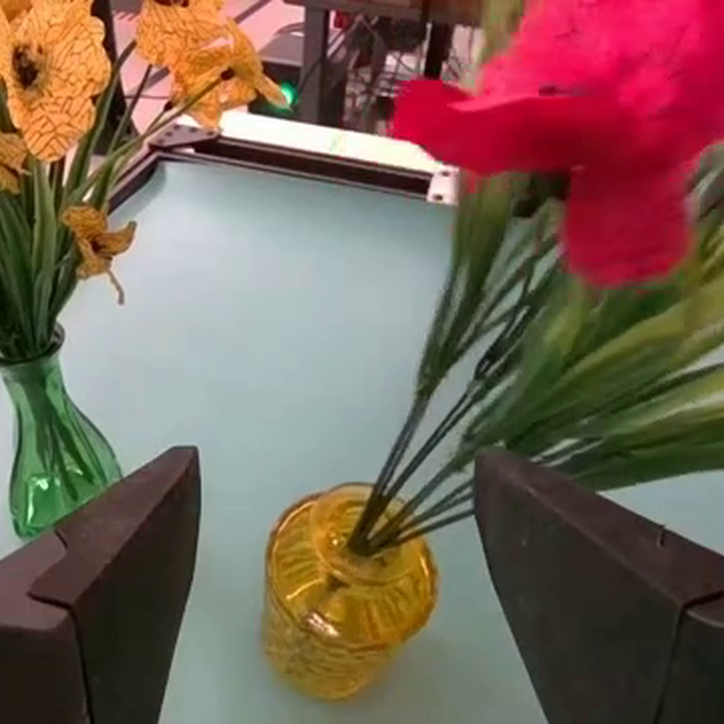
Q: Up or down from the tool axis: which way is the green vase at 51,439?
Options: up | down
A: down
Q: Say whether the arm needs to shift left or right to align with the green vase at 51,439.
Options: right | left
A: left
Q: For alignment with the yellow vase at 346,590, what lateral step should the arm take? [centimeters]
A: 1.2 cm right
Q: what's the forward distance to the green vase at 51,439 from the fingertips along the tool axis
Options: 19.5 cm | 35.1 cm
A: 19.5 cm
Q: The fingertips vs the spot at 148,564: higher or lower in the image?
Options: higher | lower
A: higher
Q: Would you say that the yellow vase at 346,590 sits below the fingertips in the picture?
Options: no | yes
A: yes
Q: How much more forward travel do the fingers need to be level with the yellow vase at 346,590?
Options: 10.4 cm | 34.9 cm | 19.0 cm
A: 10.4 cm
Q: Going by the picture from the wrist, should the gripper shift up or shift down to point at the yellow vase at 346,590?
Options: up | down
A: down
